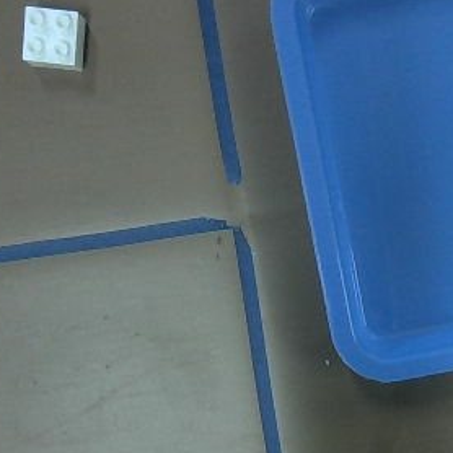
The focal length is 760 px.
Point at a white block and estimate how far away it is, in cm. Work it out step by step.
Location: (54, 33)
Opposite edges: (23, 35), (83, 40)
Size in the image = sqrt((83 - 23)^2 + (40 - 35)^2) = 60 px
Physical size ≈ 3.5 cm
Distance = focal length * physical size / size in the image = 760 * 3.5 / 60 = 44.3 cm
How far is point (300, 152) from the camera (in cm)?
45.6
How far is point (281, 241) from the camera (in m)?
0.495
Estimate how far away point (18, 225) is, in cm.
49.0
